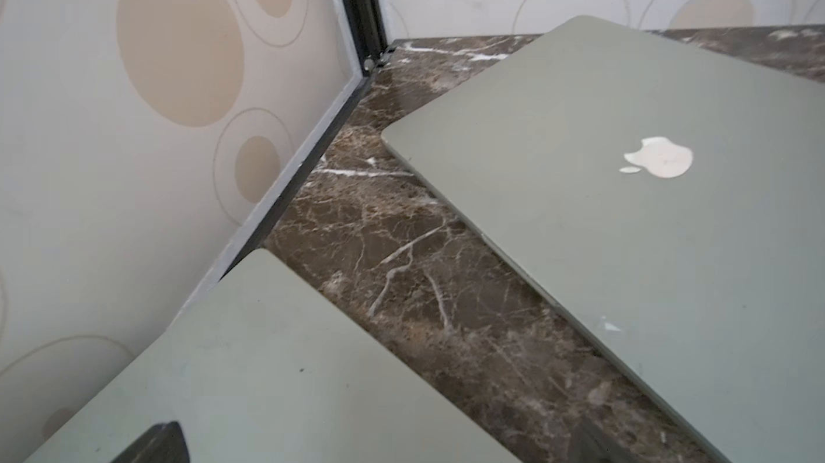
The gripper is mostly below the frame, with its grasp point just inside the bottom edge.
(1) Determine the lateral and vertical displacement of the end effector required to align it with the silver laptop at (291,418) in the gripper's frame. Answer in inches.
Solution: 1.5 in to the left, then 2.7 in down
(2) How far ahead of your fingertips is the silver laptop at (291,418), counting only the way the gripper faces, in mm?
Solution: 61 mm
